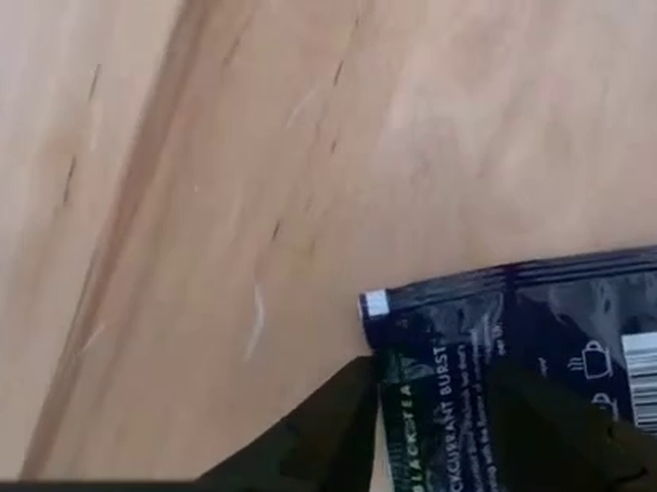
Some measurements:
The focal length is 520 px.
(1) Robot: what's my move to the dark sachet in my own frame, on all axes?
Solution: 30 millimeters right / 18 millimeters up / 10 millimeters back
